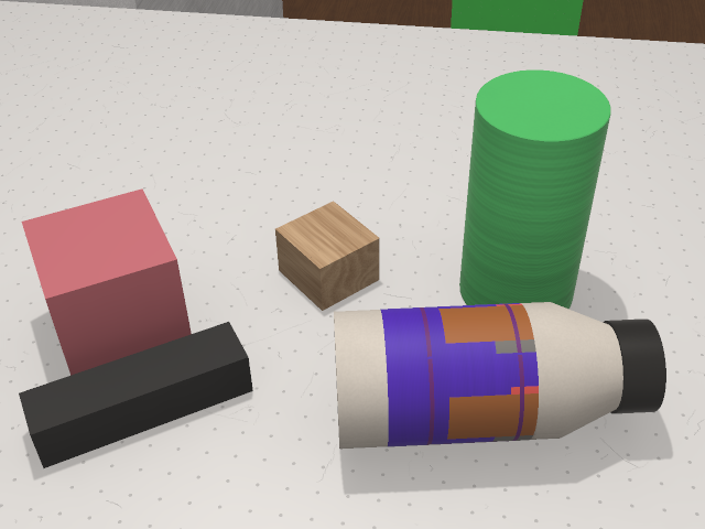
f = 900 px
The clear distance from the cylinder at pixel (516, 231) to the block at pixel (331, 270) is 3.1 cm.
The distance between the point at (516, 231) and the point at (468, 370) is 6.0 cm.
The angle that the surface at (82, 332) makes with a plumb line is 0°.
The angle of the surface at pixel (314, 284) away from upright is 0°.
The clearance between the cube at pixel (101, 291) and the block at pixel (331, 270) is 4.4 cm.
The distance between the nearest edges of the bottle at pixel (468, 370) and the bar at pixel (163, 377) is 2.9 cm.
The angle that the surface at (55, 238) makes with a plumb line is 90°.
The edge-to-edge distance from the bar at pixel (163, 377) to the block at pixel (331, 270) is 3.8 cm.
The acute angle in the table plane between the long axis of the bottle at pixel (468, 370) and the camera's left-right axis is 3°.
